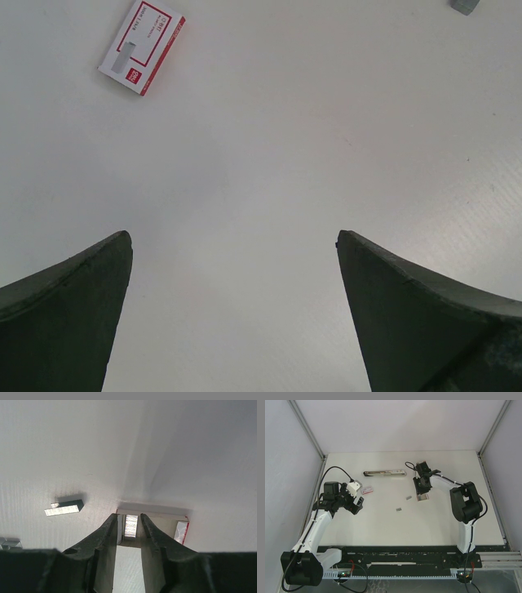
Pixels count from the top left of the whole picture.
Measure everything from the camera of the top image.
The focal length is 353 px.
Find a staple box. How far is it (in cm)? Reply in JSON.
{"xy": [142, 47], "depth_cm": 27.1}
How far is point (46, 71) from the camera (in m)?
0.290
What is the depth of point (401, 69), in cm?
26.3
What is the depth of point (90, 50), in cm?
28.6
